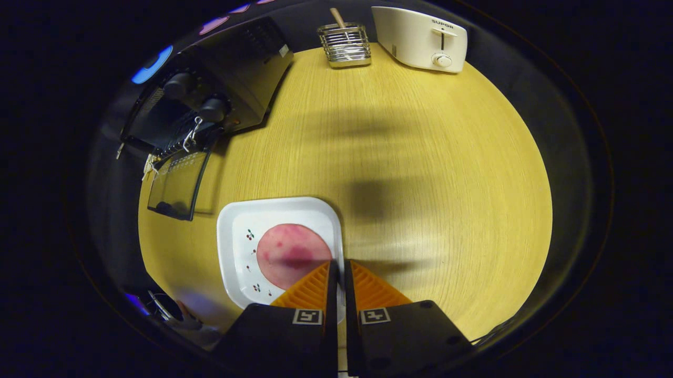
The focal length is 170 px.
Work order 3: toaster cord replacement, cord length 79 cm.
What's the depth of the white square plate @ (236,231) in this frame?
about 7.0 inches

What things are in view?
Toaster, wire rack, black oven, tray, pink disc, table, gripper

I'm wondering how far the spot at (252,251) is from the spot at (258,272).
about 1.2 inches

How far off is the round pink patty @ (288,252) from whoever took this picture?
about 6.3 inches

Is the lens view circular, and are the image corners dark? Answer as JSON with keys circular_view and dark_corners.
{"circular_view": true, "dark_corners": true}

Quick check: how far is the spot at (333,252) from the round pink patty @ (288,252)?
about 1.9 inches

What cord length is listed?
The listed cord length is 79 cm.

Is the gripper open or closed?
The gripper looks nearly closed, with only a narrow gap between its fingers.

